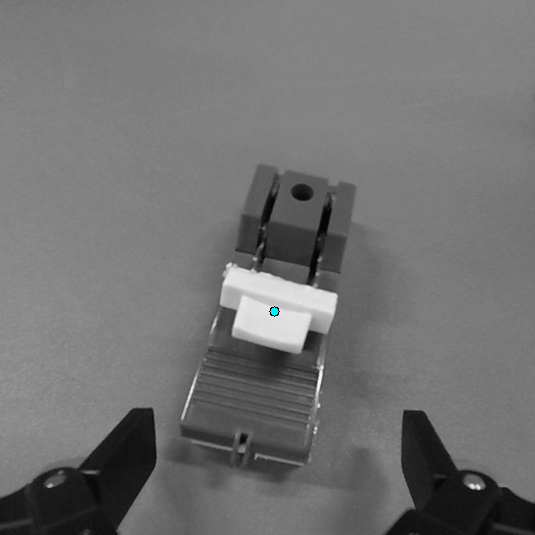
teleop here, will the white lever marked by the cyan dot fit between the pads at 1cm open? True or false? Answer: False.
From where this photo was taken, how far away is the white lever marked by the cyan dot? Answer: It's 13.8cm away.
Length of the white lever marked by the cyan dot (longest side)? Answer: Maybe 3.7cm.
